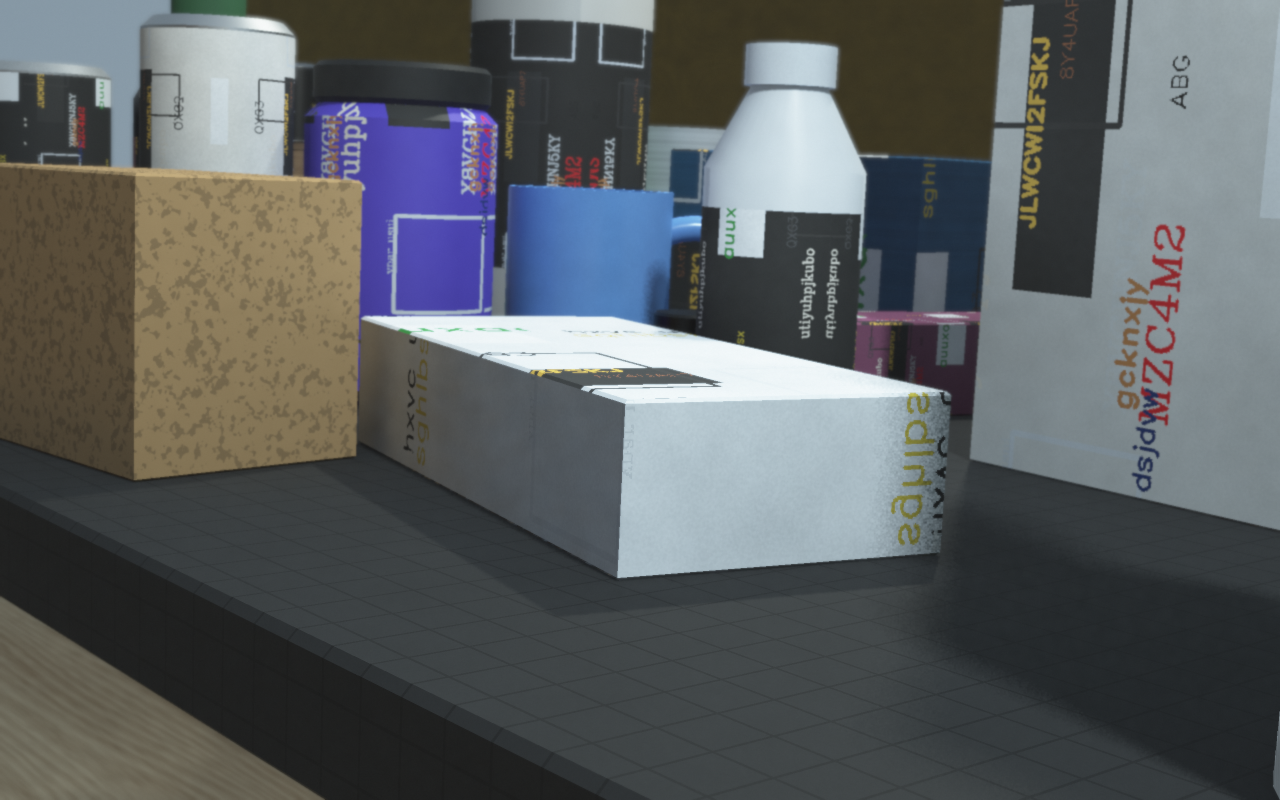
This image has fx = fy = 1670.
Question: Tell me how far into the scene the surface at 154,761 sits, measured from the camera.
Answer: 79.0 in

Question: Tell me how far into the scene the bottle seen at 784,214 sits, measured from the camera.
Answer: 20.7 in

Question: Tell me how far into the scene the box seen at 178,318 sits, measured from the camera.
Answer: 17.6 in

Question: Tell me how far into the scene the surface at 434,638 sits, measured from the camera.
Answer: 12.3 in

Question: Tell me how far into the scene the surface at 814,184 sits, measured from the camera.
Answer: 20.6 in

